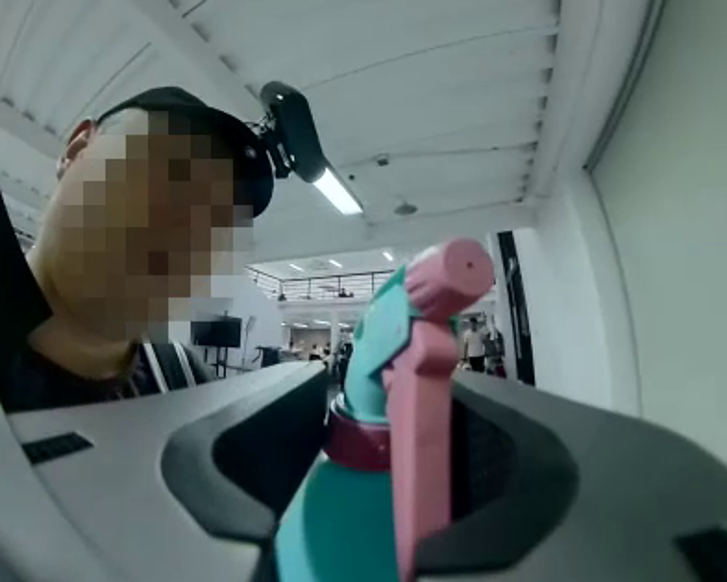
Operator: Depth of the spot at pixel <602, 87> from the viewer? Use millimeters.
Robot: It's roughly 951 millimeters from the lens.
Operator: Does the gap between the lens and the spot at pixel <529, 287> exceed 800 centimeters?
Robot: No
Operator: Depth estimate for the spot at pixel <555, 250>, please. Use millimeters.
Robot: 2273 millimeters, roughly.
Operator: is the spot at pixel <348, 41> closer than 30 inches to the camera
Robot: No
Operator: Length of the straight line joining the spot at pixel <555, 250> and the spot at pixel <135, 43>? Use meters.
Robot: roughly 3.592 meters
